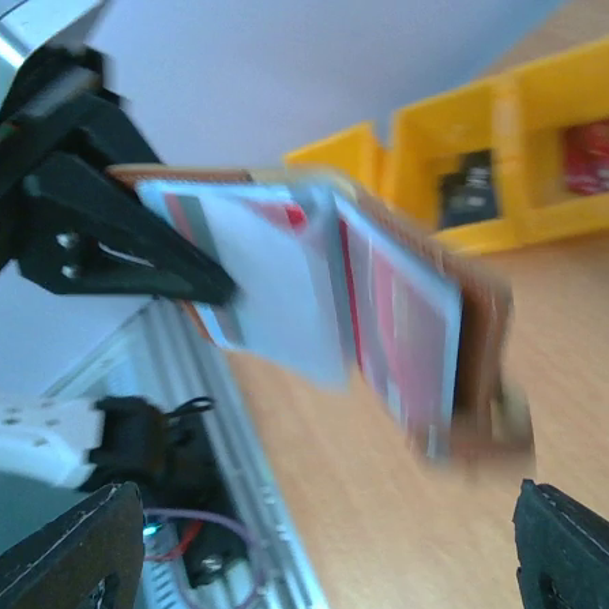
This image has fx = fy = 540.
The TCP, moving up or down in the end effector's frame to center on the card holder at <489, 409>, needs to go 2.3 cm down.
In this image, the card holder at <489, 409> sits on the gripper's right.
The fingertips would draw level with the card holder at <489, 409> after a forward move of 6.6 cm.
